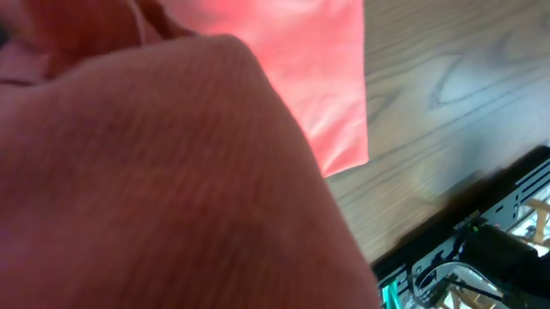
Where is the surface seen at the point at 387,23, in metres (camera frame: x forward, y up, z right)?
(0.227, 0.108, 0.090)

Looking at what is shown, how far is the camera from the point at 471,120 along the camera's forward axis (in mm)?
319

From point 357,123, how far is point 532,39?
245 millimetres

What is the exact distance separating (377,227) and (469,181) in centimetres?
15.3

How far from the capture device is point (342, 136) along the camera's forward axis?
0.251 m

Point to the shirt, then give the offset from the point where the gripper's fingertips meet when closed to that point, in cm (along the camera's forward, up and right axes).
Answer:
(331, 76), offset (12.9, 9.7, 4.5)

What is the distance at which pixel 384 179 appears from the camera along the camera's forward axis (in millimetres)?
295

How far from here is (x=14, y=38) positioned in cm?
14.1

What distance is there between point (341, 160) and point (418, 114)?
9.6 centimetres

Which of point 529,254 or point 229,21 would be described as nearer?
point 229,21

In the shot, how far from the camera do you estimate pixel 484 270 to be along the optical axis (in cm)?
32.9

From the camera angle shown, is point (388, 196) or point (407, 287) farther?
point (407, 287)

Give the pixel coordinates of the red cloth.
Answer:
(155, 172)

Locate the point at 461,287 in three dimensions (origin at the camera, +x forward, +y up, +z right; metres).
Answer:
(0.370, -0.177, 0.247)

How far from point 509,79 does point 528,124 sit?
10.2 centimetres

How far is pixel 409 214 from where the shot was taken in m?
0.335

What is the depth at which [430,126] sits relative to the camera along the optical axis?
0.294 m

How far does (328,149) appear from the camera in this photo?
0.250m
